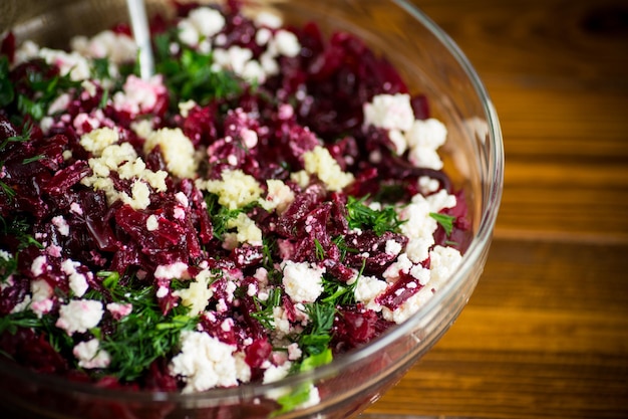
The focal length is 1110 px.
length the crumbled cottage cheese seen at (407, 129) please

Around 3.7 cm, longest side.

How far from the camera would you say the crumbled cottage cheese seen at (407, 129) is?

Roughly 44.9 cm.

